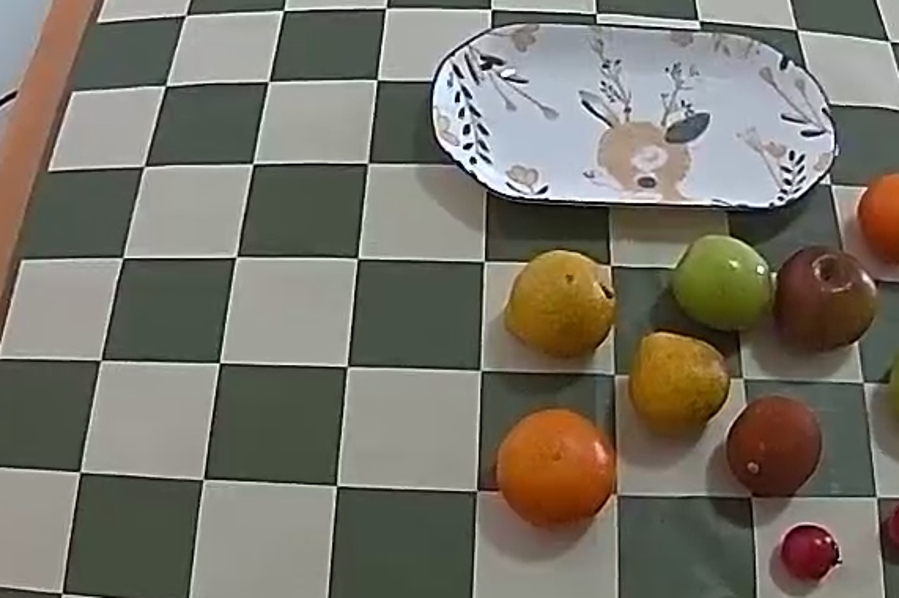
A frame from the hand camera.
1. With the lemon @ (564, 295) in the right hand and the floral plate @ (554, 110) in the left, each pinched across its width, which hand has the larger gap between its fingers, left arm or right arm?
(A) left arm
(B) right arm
A
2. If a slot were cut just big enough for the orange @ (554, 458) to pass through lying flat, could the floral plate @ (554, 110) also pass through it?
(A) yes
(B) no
B
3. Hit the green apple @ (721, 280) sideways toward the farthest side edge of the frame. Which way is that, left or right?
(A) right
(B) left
B
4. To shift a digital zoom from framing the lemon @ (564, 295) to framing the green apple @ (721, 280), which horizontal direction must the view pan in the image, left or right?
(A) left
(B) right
B
